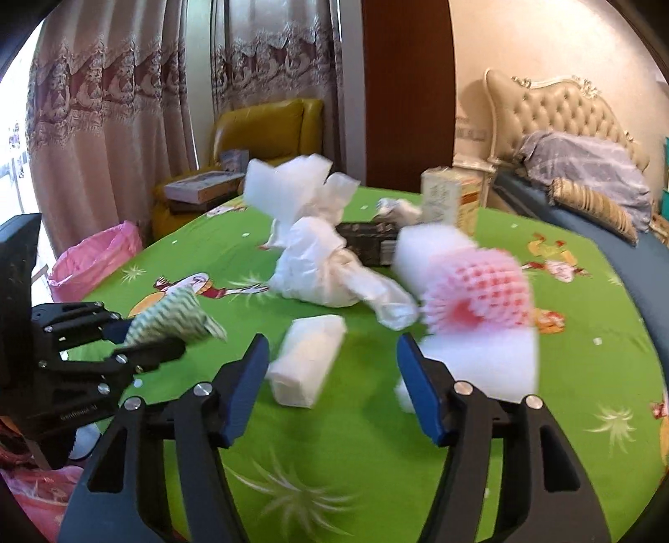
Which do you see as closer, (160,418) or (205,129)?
(160,418)

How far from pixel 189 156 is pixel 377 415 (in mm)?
1926

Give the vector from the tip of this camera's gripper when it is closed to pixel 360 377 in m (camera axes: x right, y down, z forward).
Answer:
(0.017, 0.037, 0.043)

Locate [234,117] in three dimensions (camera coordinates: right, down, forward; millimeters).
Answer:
(-693, -1094, 1460)

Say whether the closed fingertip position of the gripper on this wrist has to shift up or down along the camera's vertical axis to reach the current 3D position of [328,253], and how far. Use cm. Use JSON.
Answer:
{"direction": "up", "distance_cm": 5.4}

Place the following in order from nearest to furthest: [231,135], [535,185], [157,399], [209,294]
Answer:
[157,399] < [209,294] < [535,185] < [231,135]

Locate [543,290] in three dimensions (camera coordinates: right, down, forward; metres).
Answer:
(0.243, 0.018, 0.226)

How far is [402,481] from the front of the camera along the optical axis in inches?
4.26

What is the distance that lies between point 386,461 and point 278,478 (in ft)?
0.212

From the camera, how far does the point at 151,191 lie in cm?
128.6

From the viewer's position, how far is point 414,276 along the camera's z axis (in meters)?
0.226

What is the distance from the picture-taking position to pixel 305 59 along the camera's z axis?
1336 millimetres

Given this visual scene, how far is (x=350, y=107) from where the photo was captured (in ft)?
4.366

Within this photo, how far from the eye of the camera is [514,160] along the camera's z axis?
1.344 metres

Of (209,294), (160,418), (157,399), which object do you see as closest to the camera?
(160,418)

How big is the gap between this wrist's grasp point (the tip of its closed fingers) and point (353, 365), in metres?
0.062

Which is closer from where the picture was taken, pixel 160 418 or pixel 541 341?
pixel 160 418

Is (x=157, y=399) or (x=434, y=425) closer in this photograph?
(x=434, y=425)

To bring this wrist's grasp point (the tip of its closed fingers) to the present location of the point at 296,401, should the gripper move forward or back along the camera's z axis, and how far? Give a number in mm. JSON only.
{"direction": "forward", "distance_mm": 19}

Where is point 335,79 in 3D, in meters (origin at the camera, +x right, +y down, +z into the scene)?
(0.008, -1.309, 1.362)

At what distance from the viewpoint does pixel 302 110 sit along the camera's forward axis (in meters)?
1.394

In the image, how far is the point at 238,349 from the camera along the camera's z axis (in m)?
0.199

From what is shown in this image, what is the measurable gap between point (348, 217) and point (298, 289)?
217 mm

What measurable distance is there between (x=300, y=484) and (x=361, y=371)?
92 mm

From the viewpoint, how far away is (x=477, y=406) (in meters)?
0.065

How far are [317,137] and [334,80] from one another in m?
0.450

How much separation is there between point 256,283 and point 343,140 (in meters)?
1.623
